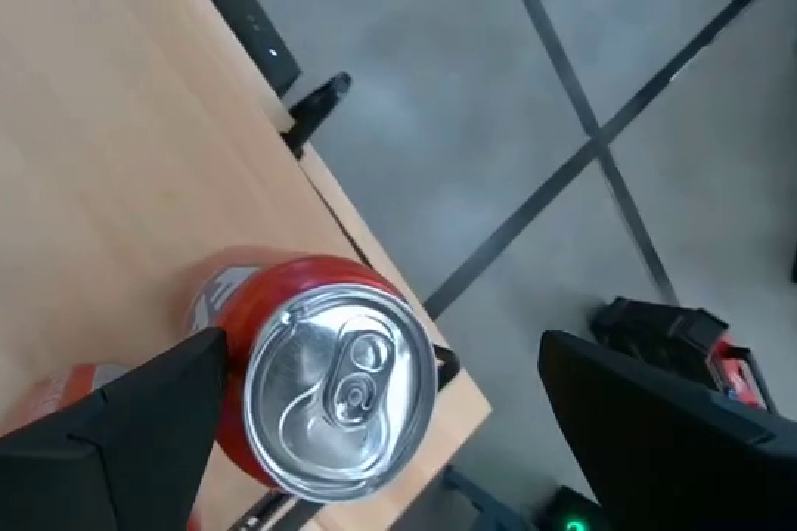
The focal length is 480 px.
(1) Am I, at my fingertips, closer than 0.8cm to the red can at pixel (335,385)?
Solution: no
